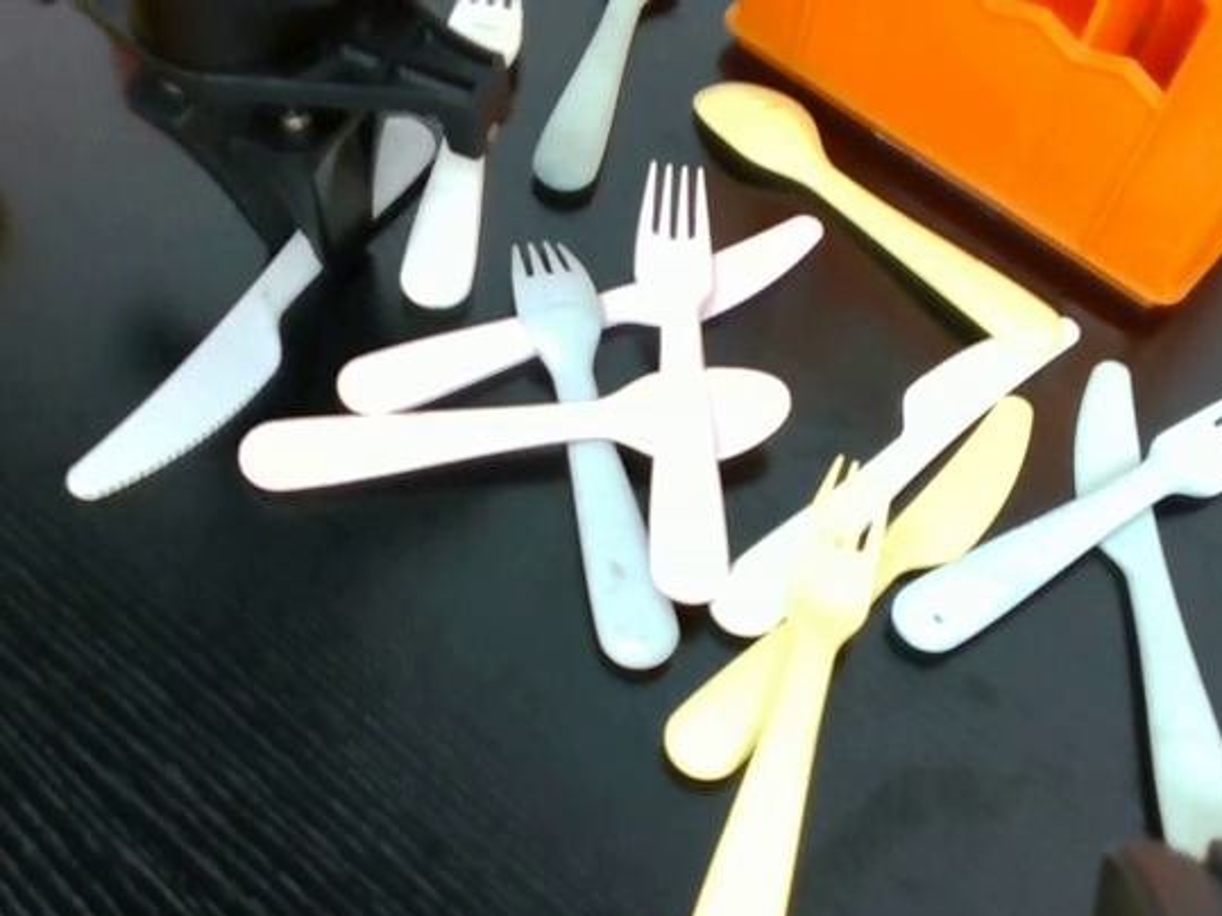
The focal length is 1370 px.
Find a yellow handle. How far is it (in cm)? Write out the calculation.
Position in the image: (982, 293)
Opposite edges: (818, 191), (1059, 344)
Size in the image = sqrt((1059 - 818)^2 + (344 - 191)^2) = 285 px
Real size: about 9.8 cm
Depth = focal length * real size / size in the image = 1370 * 9.8 / 285 = 47.1 cm
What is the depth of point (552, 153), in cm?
46.8
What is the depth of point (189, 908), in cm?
32.1
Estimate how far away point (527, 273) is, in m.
0.437
